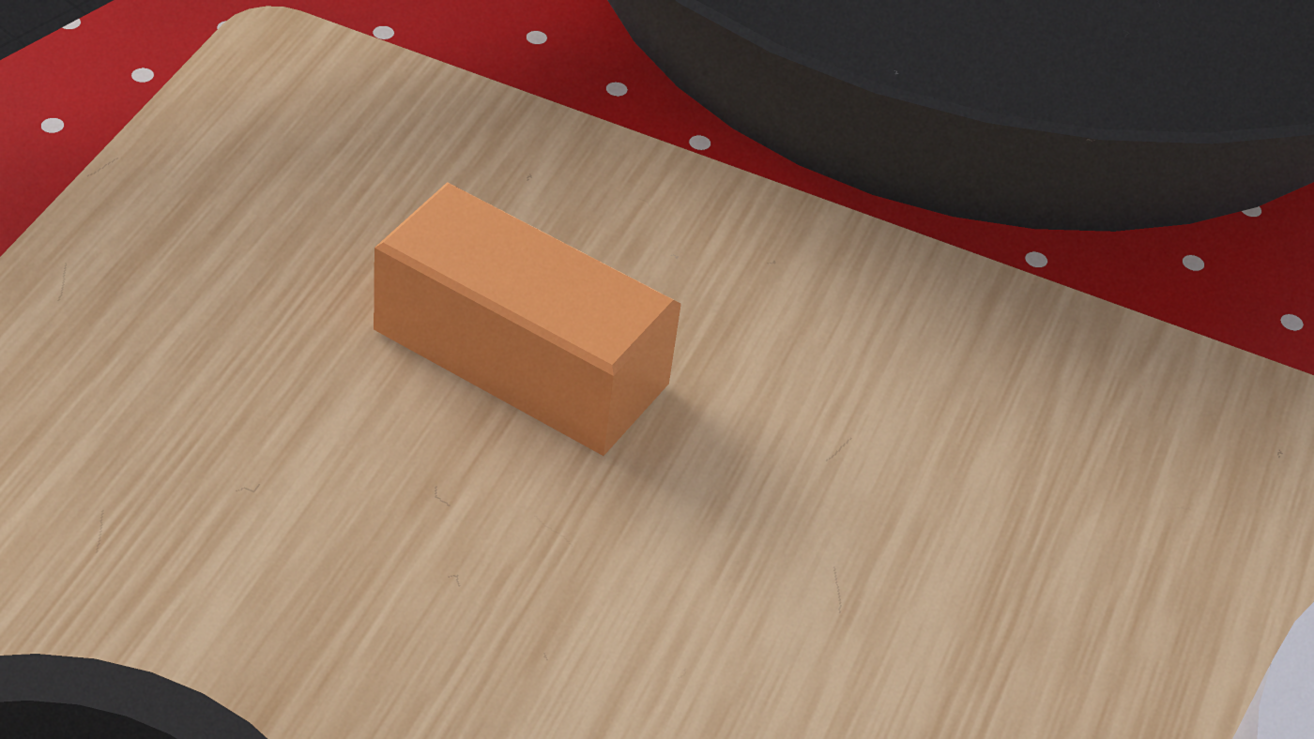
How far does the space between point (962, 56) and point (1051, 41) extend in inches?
0.86

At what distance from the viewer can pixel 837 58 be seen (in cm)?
48.1

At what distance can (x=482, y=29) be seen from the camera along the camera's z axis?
48.3 cm

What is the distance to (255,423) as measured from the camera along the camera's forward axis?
40.0cm

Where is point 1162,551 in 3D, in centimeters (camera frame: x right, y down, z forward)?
(9.0, 3.2, 40.0)

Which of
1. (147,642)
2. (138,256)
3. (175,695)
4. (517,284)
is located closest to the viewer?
(175,695)

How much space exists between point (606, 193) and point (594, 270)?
5.2 cm

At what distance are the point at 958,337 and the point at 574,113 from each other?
95mm

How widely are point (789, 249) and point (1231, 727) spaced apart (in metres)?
0.128

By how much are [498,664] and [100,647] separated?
64 mm

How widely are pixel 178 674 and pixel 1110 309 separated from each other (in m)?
0.194

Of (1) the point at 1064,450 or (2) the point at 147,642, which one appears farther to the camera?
(1) the point at 1064,450

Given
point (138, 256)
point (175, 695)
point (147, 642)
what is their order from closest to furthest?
point (175, 695) → point (147, 642) → point (138, 256)

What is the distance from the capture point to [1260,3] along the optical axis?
1.673 ft

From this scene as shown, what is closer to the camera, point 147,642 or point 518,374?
point 147,642

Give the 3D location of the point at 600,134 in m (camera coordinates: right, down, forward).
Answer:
(-0.012, -0.048, 0.462)

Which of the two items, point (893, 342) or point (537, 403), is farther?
point (893, 342)

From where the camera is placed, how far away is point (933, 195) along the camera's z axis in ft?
1.472

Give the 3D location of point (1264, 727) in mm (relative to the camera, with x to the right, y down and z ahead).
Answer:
(86, 50, 317)

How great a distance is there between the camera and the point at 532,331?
0.391m

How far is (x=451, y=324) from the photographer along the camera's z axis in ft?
1.320

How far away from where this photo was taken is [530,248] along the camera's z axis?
404 mm

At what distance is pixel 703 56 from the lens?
0.440 meters
